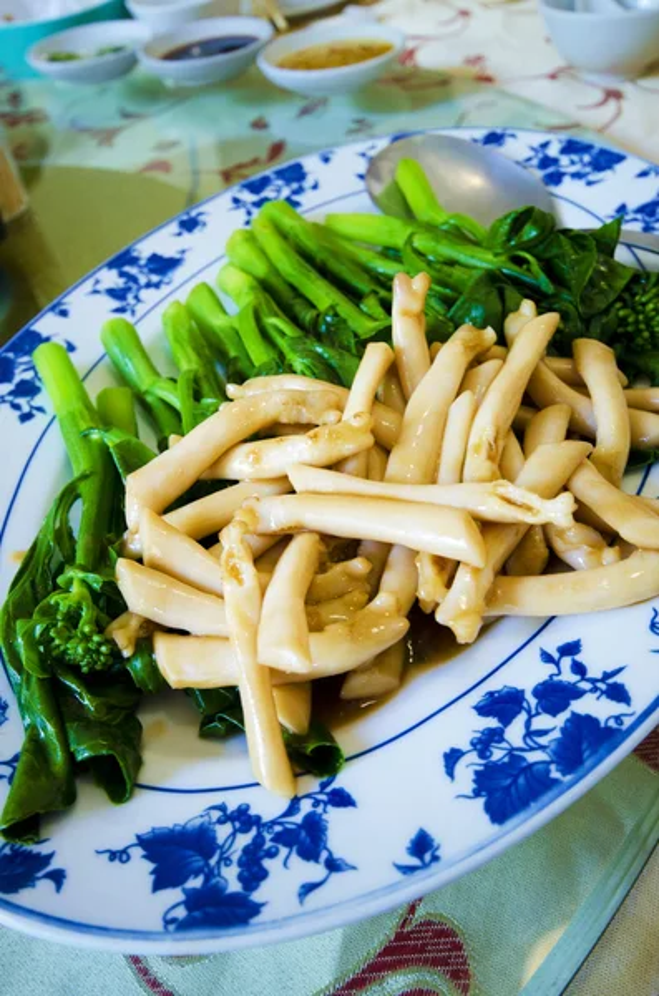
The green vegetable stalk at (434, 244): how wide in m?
0.014 m

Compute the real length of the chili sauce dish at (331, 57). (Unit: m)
0.092 m

